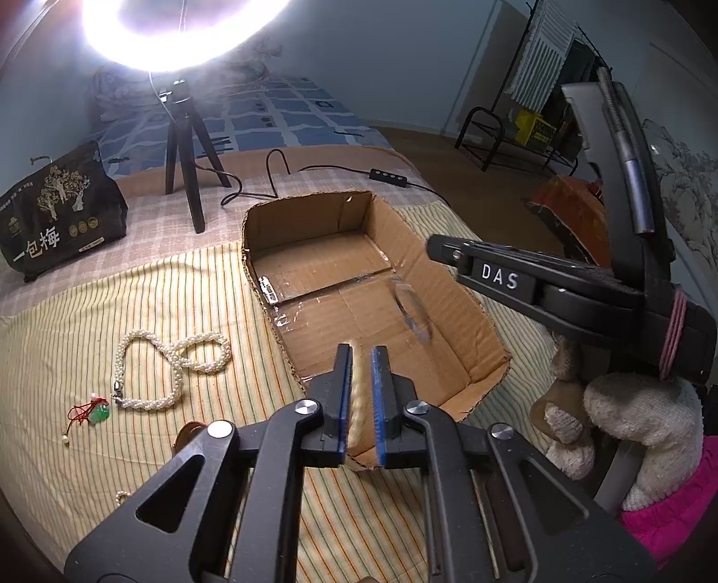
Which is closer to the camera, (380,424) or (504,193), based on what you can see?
(380,424)

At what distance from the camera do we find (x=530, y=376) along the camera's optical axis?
0.282m

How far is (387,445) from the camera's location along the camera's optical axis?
0.221 ft

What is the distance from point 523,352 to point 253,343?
0.317 metres

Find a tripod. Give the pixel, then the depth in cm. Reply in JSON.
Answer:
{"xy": [184, 148], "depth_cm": 26.4}

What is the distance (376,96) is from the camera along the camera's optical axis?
1509 mm

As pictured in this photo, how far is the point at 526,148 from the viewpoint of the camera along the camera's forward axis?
5.458ft

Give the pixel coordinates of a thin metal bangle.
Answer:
(410,309)

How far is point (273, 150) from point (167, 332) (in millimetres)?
399

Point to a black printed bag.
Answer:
[56,211]

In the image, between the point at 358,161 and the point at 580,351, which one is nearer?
the point at 580,351

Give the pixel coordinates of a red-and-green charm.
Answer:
(92, 410)

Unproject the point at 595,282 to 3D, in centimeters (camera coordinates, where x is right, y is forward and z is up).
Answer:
(7.2, 6.1, 0.0)

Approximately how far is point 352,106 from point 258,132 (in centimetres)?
123.2

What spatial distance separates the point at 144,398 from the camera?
17.7cm

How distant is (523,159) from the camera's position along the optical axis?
2153mm

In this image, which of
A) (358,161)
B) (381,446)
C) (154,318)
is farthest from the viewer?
(358,161)

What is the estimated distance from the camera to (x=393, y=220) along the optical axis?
31.8 cm

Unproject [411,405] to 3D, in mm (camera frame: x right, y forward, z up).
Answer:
(16, 79, -38)

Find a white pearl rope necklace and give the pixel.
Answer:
(172, 363)

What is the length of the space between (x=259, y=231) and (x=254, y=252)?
27 millimetres

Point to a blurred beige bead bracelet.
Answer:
(359, 394)

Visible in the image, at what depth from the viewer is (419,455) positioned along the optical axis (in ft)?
0.210
